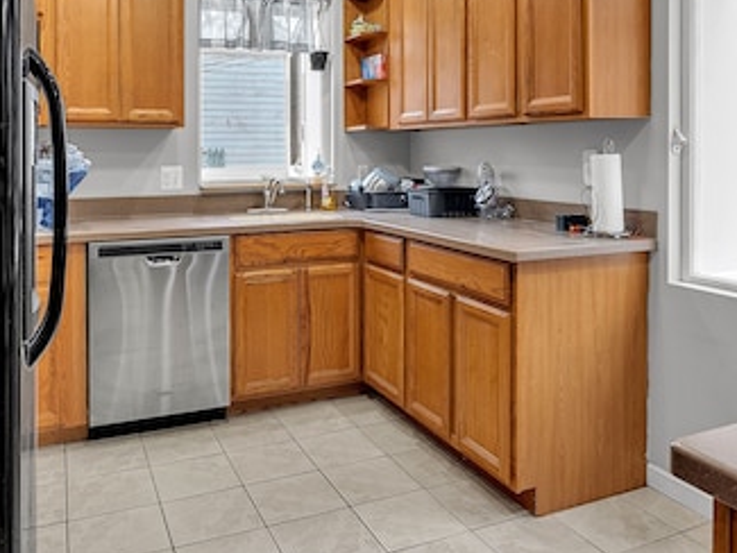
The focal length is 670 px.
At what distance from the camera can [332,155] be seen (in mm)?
4073

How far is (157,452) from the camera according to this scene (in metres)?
3.00

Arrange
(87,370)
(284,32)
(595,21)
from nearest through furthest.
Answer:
(595,21) < (87,370) < (284,32)

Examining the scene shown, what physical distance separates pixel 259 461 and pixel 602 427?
4.51 ft

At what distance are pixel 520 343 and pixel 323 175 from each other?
2.00 meters

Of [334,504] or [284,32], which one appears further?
[284,32]

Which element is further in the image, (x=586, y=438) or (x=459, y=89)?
(x=459, y=89)

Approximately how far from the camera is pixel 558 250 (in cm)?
238

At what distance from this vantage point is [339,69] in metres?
3.99

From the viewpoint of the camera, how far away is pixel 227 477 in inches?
109

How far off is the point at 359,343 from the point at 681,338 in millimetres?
1597

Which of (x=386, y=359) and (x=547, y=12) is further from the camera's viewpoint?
(x=386, y=359)

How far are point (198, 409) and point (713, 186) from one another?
7.82 ft

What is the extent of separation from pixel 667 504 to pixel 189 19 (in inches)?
126

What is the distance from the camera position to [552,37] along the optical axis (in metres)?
2.52

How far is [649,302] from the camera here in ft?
8.61

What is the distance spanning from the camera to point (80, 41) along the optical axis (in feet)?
9.99

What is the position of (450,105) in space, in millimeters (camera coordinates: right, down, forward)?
(393, -833, 3194)

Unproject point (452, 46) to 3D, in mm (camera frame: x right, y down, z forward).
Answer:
(402, -1111, 3145)

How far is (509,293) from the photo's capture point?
2.42 m

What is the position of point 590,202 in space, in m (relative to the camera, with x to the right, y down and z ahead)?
(0.89, -0.31, 2.72)

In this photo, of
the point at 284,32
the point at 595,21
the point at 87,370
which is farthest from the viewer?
the point at 284,32

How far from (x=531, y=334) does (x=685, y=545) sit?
807 mm
